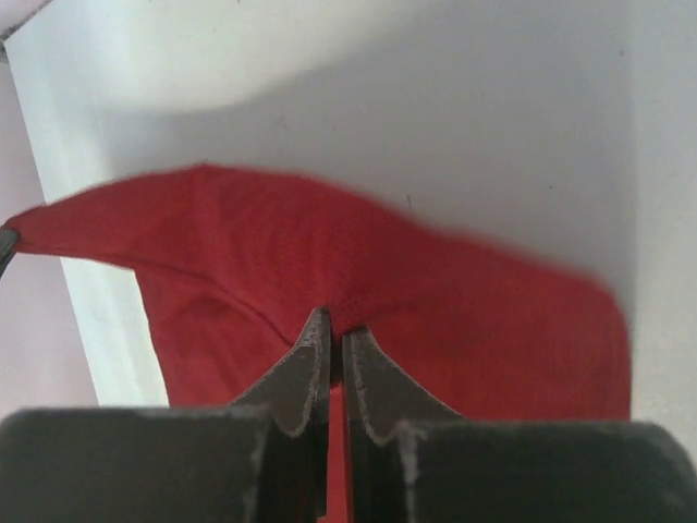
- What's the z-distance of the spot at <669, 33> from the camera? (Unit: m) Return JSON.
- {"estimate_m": 0.187}
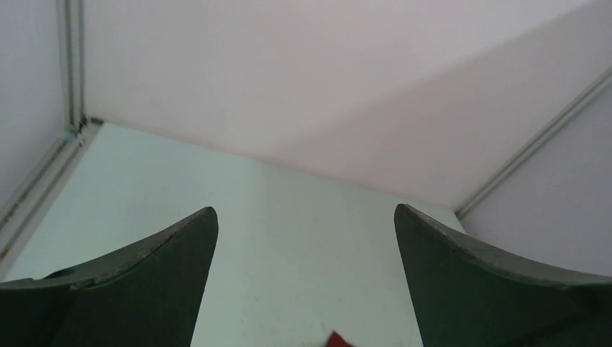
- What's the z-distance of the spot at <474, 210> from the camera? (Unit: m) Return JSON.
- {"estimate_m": 1.086}
